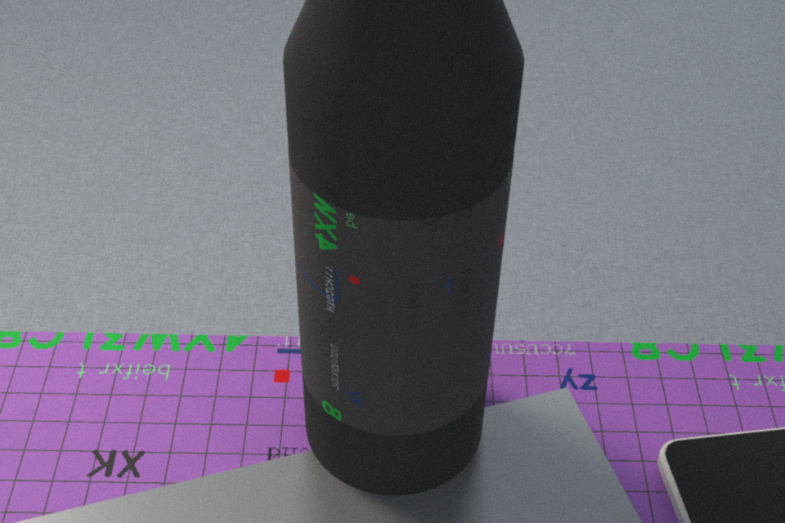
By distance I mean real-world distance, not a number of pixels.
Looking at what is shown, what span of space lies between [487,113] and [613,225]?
1.68 metres

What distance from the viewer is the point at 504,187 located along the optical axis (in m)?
0.37

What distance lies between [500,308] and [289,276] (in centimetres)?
35.4

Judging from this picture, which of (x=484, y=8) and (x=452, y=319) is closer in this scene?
(x=484, y=8)

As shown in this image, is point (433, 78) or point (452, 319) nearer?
point (433, 78)

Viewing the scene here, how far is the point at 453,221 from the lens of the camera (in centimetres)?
35.7

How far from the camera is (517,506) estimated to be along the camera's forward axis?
453 millimetres

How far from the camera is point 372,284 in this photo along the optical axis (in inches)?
14.68

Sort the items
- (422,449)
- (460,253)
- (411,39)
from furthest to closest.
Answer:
1. (422,449)
2. (460,253)
3. (411,39)

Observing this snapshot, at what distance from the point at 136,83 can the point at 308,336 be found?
1948 mm

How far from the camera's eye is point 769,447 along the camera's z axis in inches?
18.36

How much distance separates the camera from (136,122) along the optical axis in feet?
7.12

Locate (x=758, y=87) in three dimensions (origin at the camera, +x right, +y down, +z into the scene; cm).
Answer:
(74.5, -35.4, 228.8)

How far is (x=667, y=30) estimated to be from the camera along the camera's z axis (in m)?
2.44

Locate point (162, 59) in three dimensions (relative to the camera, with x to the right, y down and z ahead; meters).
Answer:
(-0.477, -0.420, 2.328)

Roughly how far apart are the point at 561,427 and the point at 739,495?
0.08m

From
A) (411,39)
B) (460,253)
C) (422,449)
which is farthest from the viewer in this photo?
(422,449)

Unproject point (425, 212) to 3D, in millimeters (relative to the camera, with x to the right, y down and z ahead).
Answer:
(10, -15, 350)

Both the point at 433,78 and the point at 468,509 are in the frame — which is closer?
the point at 433,78

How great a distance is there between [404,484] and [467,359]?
0.228 feet

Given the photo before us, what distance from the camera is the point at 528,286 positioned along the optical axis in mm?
1866

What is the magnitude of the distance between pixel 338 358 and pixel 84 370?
15.2 centimetres

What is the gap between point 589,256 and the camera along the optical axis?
6.302ft
